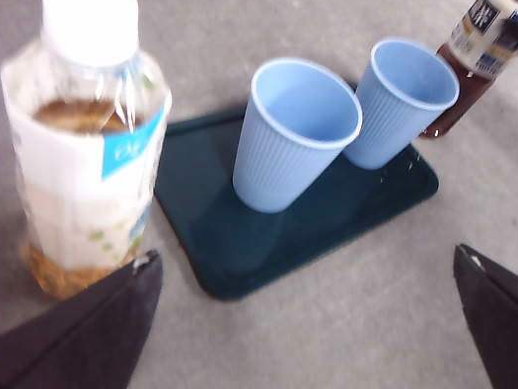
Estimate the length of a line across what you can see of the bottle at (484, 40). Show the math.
Physical size ≈ 5.7 cm
Opposite edges: (461, 20), (507, 60)
Size in the image = √((507 − 461)² + (60 − 20)²) = 61 px
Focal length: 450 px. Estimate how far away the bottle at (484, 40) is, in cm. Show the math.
Distance = focal length × physical size / size in the image = 450 × 5.7 / 61 = 42.0 cm
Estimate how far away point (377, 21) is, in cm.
63.3
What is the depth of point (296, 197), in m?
0.38
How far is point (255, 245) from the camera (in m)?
0.35
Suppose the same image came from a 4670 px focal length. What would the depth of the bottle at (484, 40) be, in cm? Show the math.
Distance = focal length × physical size / size in the image = 4670 × 5.7 / 61 = 436.4 cm
